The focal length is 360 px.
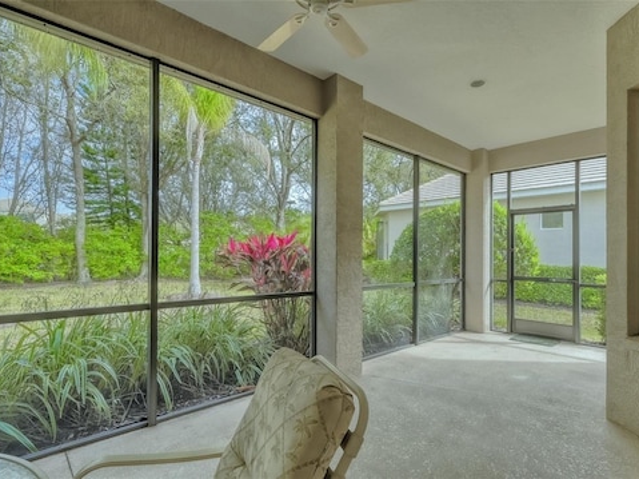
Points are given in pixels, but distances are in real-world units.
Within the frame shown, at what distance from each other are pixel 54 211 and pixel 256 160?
1.69 m

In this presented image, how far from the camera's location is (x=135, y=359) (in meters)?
2.76

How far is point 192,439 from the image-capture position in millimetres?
2551

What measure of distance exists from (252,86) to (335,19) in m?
1.31

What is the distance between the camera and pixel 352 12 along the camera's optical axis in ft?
8.65

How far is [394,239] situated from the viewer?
4858mm

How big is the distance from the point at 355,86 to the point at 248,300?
7.96 ft

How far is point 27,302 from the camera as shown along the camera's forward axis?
2315mm

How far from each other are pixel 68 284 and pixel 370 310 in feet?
10.4

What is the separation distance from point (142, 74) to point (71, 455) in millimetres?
2674

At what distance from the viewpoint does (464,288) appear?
6.00 meters

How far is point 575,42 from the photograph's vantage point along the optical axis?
293 centimetres

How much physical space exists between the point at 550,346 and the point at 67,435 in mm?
5569

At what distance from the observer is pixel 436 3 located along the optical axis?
2524 millimetres

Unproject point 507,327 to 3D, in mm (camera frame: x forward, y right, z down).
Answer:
(5857, 3092, 1444)

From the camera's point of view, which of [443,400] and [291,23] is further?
[443,400]

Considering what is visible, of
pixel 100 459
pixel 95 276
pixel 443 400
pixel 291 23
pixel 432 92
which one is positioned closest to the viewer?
pixel 100 459

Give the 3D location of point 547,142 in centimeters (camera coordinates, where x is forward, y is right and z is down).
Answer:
(533, 342, -146)

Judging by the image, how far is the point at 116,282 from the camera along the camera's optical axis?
2.67 meters

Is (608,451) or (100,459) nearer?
(100,459)

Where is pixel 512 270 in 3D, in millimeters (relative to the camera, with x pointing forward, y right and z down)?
(5797, 3148, 498)

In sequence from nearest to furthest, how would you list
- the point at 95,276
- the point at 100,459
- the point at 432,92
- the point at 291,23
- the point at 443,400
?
the point at 100,459 < the point at 291,23 < the point at 95,276 < the point at 443,400 < the point at 432,92

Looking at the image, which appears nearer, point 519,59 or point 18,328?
point 18,328
